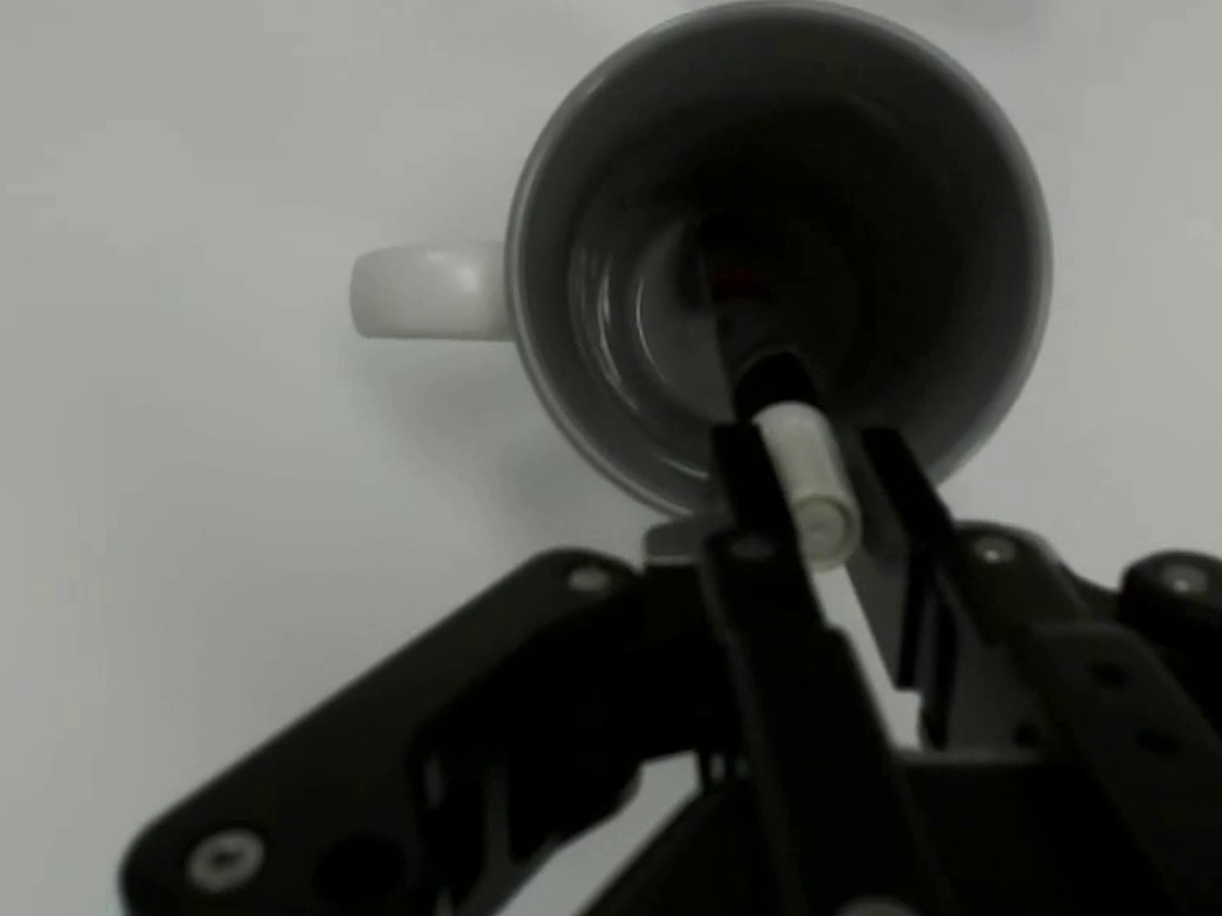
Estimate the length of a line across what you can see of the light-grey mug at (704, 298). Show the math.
Real span ~ 8.1 cm
Opposite edges: (601, 471), (872, 18)
Span in the image = sqrt((872 - 601)**2 + (471 - 18)**2) = 528 px
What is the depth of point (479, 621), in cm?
11.2
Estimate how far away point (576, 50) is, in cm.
30.9
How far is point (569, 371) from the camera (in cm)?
18.2
